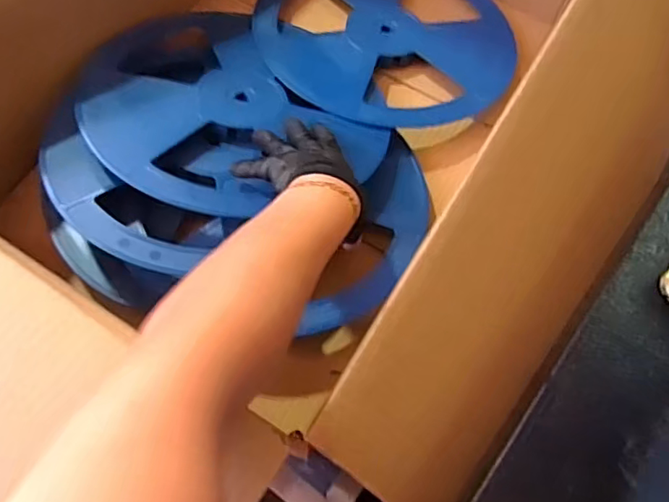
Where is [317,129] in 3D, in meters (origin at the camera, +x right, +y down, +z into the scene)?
(-0.018, -0.123, 0.559)

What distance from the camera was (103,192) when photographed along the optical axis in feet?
1.699

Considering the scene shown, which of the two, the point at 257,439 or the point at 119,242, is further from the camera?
the point at 119,242

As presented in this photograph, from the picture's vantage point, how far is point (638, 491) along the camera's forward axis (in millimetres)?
328

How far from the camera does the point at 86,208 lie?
0.501 meters

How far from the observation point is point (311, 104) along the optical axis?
1.998ft

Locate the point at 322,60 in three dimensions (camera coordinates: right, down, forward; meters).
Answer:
(-0.016, -0.227, 0.652)

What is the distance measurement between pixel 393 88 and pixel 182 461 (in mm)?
546

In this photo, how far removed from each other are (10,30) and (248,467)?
0.458 metres

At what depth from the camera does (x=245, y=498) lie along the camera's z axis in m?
0.334

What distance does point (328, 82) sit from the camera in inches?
24.89

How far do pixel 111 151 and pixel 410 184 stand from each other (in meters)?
0.307

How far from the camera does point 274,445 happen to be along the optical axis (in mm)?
349

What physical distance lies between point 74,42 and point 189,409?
50.4cm

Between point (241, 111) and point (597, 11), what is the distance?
1.207 ft

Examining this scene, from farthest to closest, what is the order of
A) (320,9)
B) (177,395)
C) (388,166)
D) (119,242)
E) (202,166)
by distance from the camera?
(320,9) → (388,166) → (202,166) → (119,242) → (177,395)

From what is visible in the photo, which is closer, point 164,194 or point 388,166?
point 164,194

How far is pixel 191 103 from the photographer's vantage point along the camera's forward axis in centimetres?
58.0

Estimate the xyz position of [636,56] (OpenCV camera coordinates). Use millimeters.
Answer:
(313, -204, 578)

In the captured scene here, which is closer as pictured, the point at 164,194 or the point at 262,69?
the point at 164,194

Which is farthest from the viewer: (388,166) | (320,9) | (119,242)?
(320,9)

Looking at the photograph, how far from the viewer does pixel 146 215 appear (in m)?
0.550

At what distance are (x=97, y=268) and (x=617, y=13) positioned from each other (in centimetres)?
58.8
